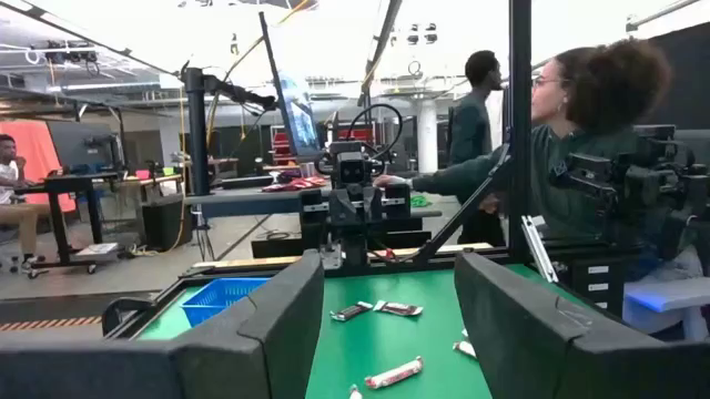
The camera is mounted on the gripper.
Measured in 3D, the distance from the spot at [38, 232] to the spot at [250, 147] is 262.2 centimeters.
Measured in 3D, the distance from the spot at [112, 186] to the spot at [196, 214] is 378.9 centimeters.
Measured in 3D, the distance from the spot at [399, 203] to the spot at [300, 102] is 67.7 centimeters.
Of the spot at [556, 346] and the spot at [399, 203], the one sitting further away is the spot at [399, 203].
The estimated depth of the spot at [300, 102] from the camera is 116.5 centimeters.
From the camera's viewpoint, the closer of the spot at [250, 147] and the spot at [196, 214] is the spot at [196, 214].
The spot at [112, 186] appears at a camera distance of 408.6 centimeters.
